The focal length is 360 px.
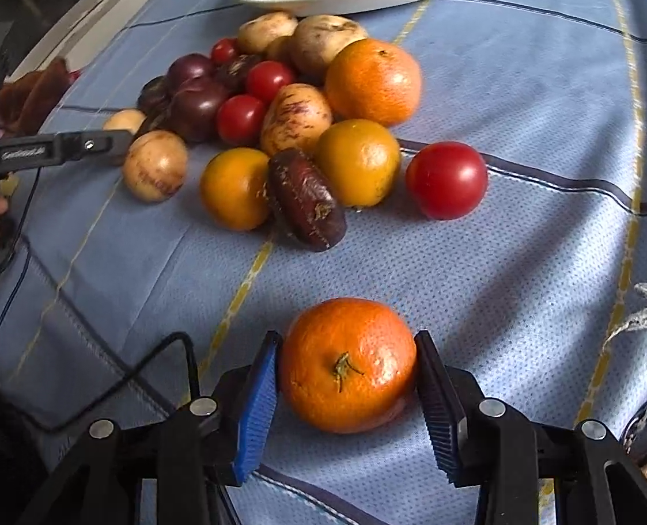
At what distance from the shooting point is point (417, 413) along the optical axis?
0.369 ft

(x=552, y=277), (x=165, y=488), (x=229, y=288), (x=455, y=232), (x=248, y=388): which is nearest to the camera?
(x=165, y=488)

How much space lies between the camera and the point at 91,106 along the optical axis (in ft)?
1.08

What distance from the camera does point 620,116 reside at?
0.13 m

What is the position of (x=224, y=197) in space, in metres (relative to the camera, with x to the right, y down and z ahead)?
(-0.042, -0.027, 0.146)

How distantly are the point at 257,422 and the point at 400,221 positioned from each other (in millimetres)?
100

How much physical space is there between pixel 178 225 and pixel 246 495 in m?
0.14

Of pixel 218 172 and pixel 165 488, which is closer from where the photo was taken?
pixel 165 488

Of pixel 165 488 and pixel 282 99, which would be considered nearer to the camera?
pixel 165 488

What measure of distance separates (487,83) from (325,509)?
0.719 feet

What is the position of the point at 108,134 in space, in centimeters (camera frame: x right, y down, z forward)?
(-15.0, -8.6, 20.1)

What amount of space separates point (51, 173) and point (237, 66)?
10.65 inches

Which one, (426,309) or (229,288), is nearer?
(426,309)

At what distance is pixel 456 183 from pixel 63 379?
25.3 centimetres

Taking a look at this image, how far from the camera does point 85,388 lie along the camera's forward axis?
169 millimetres

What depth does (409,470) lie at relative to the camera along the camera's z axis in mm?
108

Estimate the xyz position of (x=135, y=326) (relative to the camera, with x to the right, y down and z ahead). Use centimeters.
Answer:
(-10.4, 3.5, 17.4)

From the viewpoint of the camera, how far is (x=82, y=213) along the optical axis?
0.790ft

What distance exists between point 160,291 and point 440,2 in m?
0.28

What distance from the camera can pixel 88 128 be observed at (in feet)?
1.01

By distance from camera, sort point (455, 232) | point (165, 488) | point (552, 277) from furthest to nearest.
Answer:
1. point (455, 232)
2. point (552, 277)
3. point (165, 488)

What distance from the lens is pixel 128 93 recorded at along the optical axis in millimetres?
301

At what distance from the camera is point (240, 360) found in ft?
0.48
